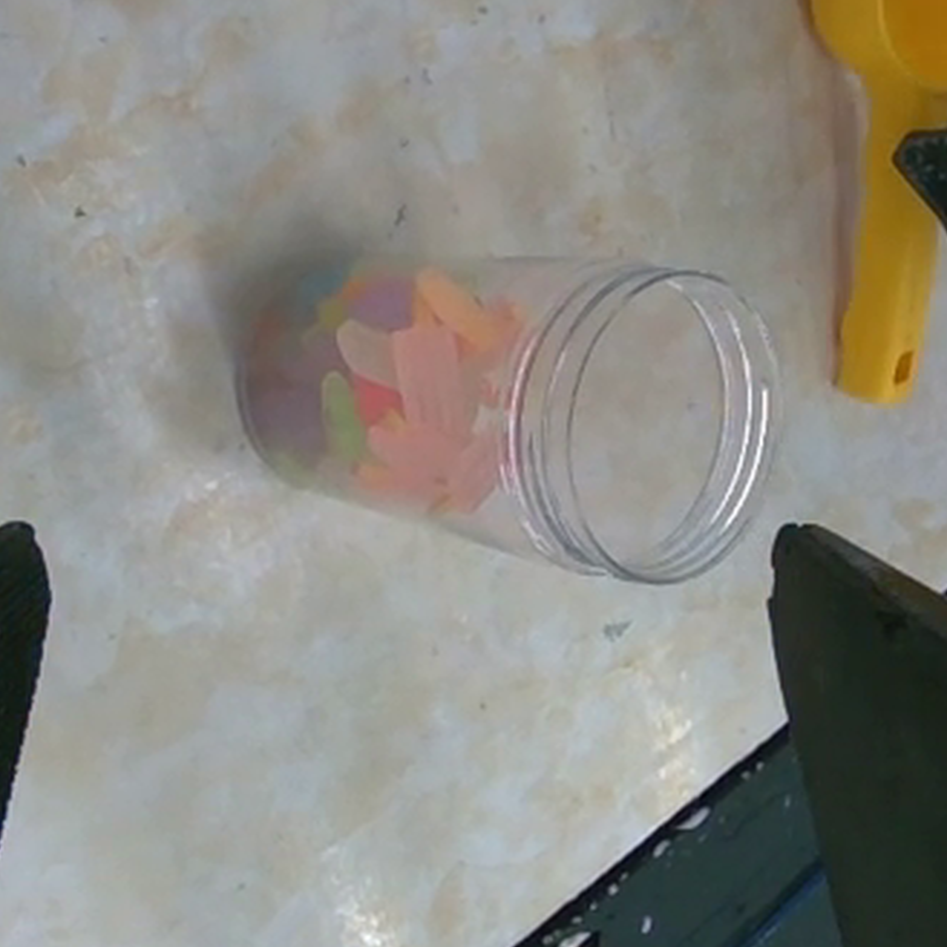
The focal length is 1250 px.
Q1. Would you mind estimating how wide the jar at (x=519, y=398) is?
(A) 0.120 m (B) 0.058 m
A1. B

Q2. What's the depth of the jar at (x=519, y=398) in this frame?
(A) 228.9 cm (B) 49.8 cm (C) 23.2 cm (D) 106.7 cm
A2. C

